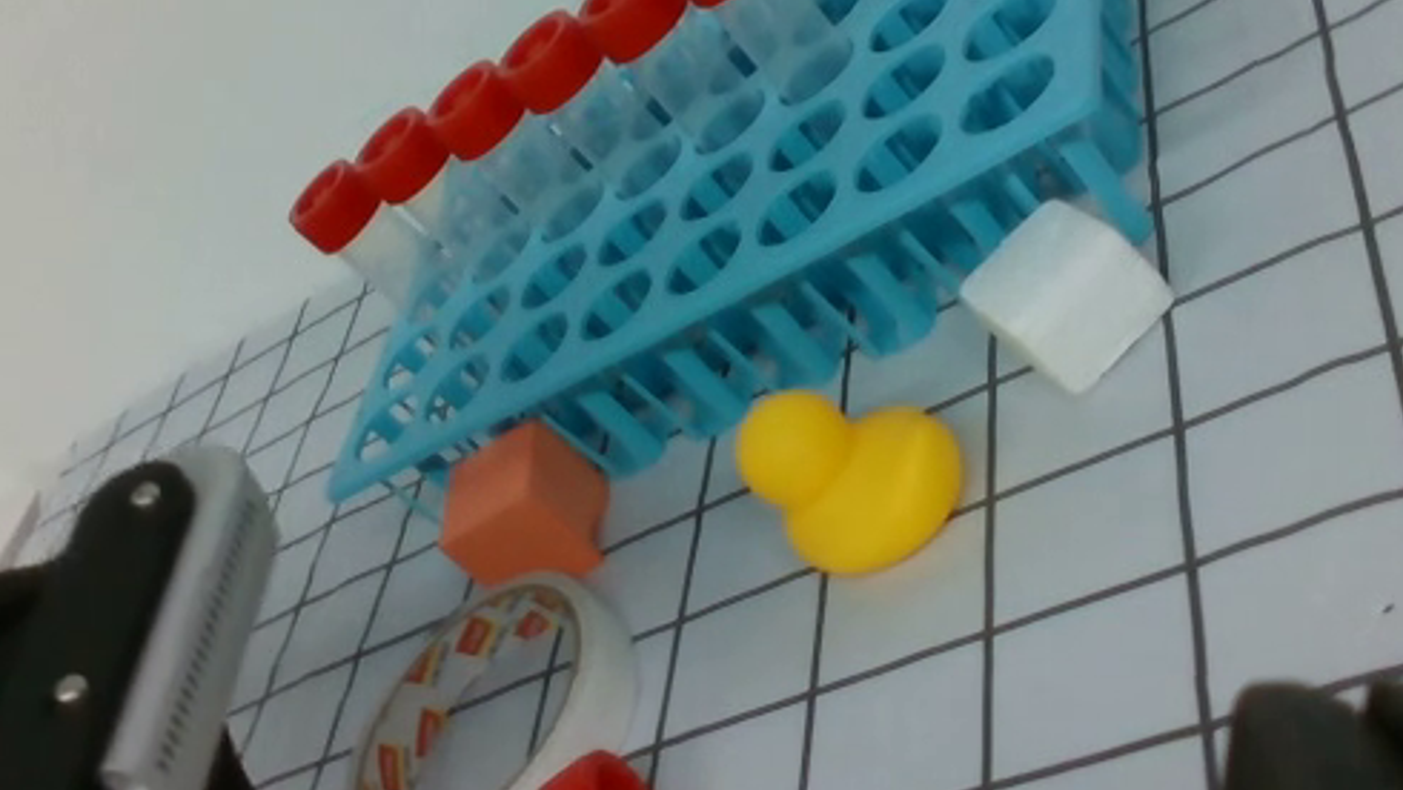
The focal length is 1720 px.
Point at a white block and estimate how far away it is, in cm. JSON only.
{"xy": [1066, 293], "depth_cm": 40.7}
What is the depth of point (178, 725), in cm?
30.2
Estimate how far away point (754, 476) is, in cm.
41.8
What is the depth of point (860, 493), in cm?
40.9
